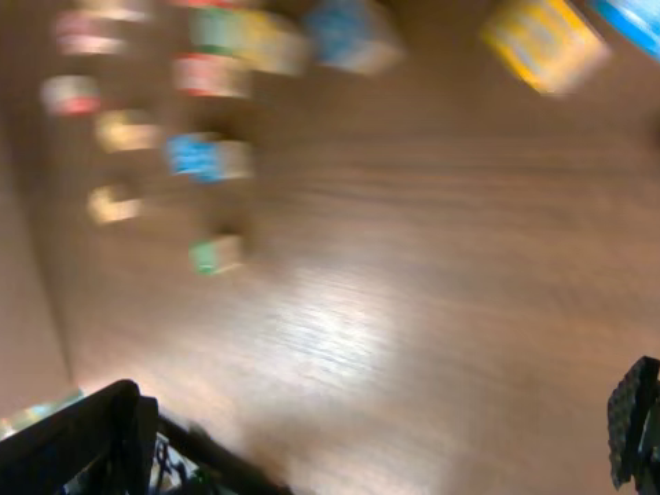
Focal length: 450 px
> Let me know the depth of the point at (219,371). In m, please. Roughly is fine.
0.51 m
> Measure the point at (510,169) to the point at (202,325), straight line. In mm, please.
383 mm
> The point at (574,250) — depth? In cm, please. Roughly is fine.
22 cm
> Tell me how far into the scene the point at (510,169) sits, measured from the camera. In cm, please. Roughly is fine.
24 cm
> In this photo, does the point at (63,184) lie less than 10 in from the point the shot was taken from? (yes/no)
No
